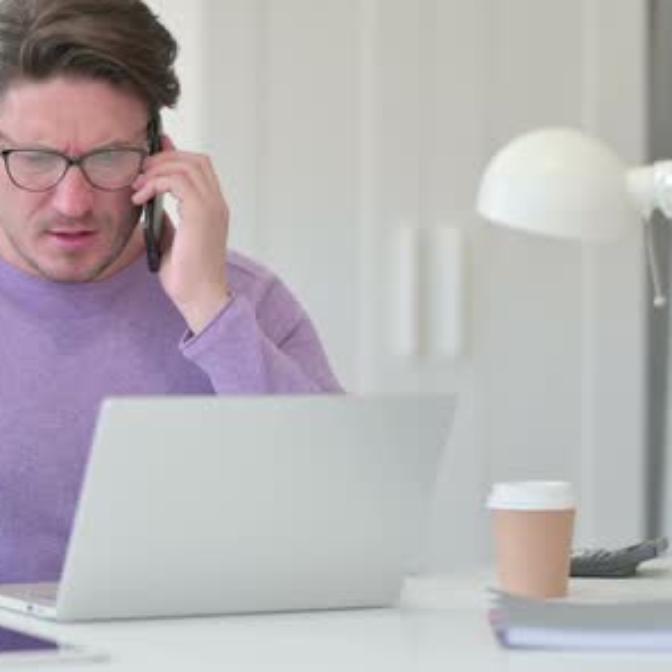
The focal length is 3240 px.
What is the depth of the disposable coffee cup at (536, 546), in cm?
299.3
